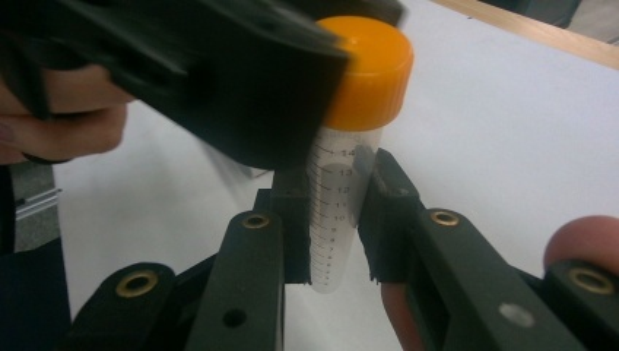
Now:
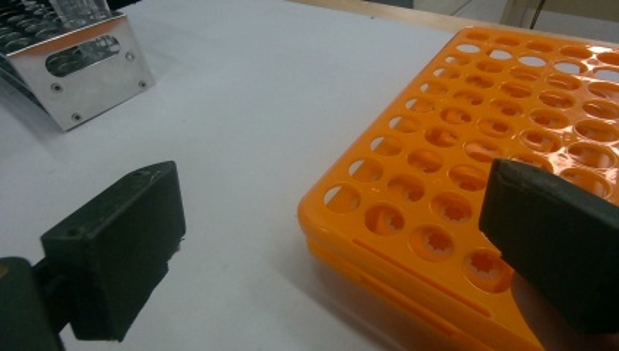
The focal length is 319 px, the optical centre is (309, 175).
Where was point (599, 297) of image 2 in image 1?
on the gripper
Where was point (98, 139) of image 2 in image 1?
hidden
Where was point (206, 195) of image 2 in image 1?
out of view
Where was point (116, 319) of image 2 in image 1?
on the gripper
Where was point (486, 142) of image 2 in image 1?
out of view
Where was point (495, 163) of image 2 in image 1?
on the gripper
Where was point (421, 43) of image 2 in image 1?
out of view
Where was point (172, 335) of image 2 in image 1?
out of view
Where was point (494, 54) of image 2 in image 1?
out of view
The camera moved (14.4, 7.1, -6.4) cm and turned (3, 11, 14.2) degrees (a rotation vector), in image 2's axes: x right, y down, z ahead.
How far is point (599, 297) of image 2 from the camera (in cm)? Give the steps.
In image 1: it moves with the camera, so can't triangulate
Depth ≈ 5.9 cm
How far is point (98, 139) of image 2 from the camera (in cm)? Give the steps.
In image 1: hidden, so can't triangulate
Depth ≈ 28.4 cm
